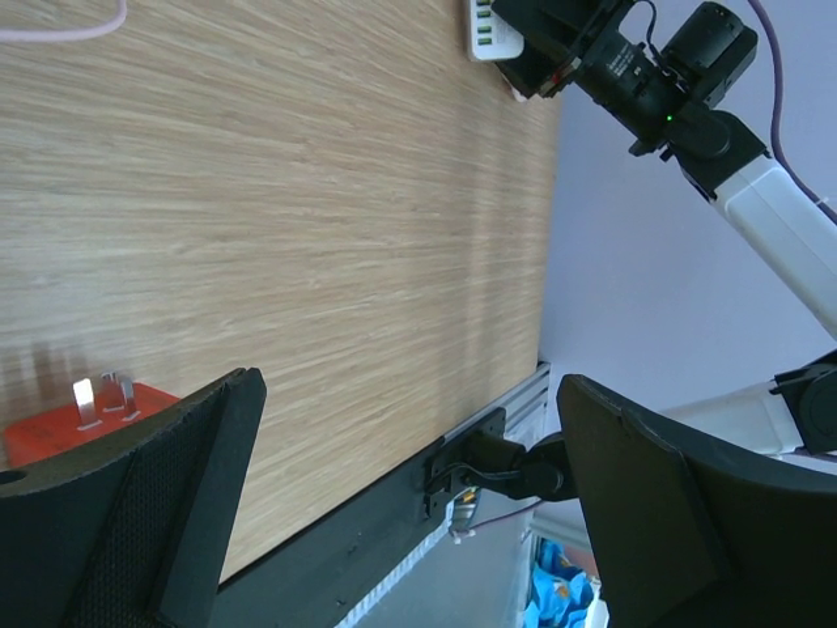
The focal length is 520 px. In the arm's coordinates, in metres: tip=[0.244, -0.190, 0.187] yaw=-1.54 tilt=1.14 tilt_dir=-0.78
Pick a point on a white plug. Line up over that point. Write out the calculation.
White plug: at (492, 39)
Going straight down, the gripper lands at: (92, 315)
Gap right in the picture ≈ 0.364 m
Gap up in the picture ≈ 0.208 m
Picture right, in the arm's axes = (cos(yaw), sin(yaw)) = (cos(-1.54), sin(-1.54)) = (0.031, -1.000)
Picture up, in the arm's axes = (-sin(yaw), cos(yaw)) = (1.000, 0.031)
Move = gap right × picture right + gap up × picture up = 0.364 × (0.031, -1.000) + 0.208 × (1.000, 0.031) = (0.219, -0.358) m
New position = tip + move = (0.244, -0.190) + (0.219, -0.358) = (0.463, -0.548) m
Length of the move = √(0.219² + (-0.358)²) = 0.420 m
Lined up before the move (within 0.02 m)? 0.420 ≥ 0.02, so no
